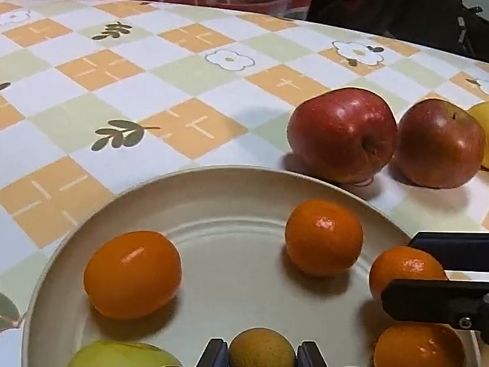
If the arms must not cross, with one working from the image's left and the other from its right, which object goes to the right arm, the brighter red apple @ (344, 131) or the mandarin @ (132, 275)?
the brighter red apple
For the mandarin @ (132, 275) to have a larger x coordinate than the brighter red apple, which way must the x-axis increase across the image: right or left?
left
